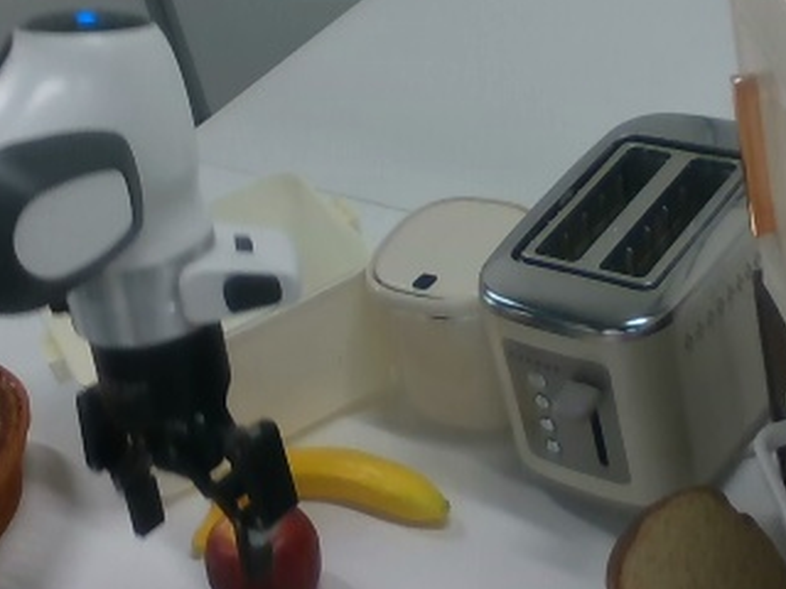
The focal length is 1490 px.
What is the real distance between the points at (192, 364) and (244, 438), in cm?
5.1
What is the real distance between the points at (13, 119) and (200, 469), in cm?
25.1
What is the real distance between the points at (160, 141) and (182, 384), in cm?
14.5
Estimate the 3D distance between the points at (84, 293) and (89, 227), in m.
0.085
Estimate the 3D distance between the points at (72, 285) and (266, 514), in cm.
19.5
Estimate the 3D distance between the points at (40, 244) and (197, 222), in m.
0.119
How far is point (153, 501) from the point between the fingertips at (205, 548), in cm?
4.8
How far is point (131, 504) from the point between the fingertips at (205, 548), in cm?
5.4
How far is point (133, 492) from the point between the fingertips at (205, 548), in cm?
5.6
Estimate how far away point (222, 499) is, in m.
0.861
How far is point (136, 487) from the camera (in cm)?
92.7
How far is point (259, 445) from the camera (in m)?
0.841
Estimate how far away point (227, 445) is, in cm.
85.4
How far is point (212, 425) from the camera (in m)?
0.852
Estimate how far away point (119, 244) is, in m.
0.748
